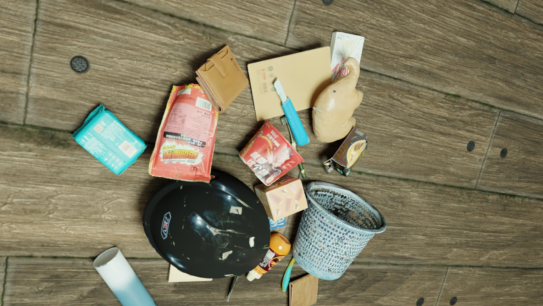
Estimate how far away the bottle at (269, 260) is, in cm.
105.2
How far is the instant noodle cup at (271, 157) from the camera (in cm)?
94.0
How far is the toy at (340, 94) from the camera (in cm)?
96.5
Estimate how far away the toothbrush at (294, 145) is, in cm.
102.5
